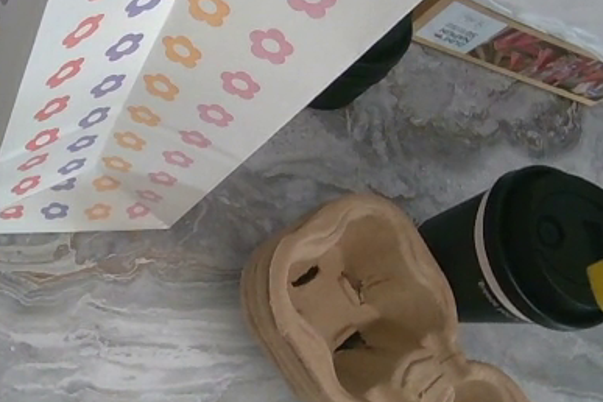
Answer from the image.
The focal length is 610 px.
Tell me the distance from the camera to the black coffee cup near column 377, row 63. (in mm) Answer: 382
